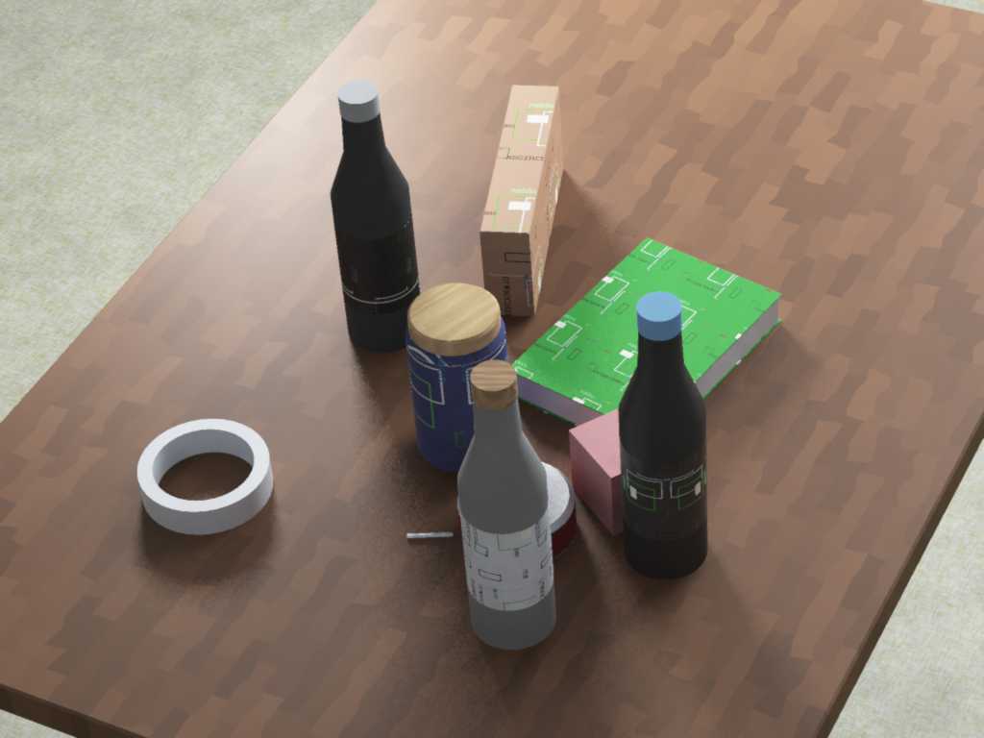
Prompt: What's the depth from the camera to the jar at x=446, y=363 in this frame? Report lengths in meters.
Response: From the look of it, the jar at x=446, y=363 is 1.93 m from the camera.

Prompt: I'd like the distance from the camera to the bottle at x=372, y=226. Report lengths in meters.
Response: Looking through the camera, the bottle at x=372, y=226 is about 2.02 m away.

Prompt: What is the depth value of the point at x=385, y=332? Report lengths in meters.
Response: The distance from the camera to the point at x=385, y=332 is 2.10 m.

